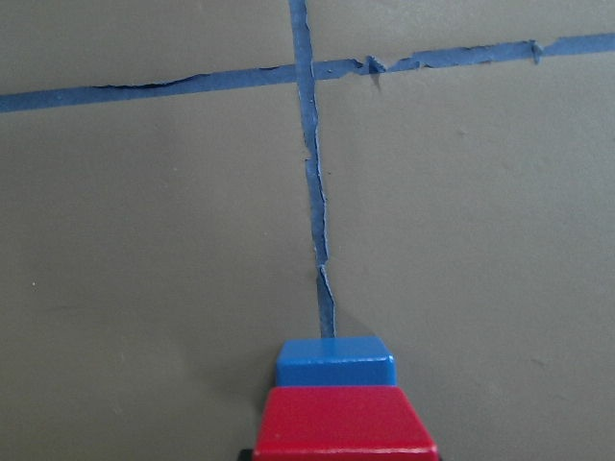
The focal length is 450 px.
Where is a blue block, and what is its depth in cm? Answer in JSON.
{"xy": [333, 361], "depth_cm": 18.5}
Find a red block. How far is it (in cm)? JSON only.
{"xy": [345, 423], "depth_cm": 14.1}
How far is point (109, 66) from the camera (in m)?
0.245
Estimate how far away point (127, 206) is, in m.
0.241
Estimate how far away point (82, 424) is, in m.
0.235
